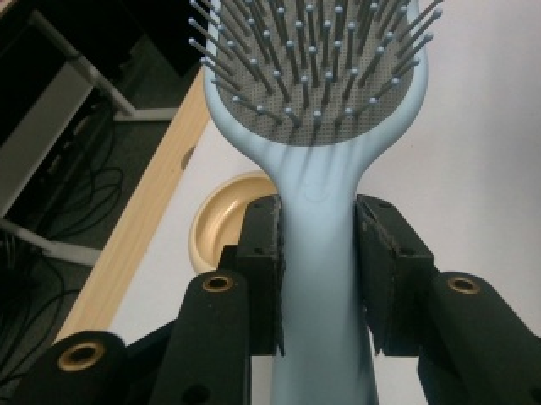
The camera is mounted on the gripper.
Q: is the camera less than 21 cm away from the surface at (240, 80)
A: yep
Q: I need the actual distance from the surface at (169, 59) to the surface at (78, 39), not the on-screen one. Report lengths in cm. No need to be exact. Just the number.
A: 49
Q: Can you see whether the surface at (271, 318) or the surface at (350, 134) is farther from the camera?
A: surface at (350, 134)
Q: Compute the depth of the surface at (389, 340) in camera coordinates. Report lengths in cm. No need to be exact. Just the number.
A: 7
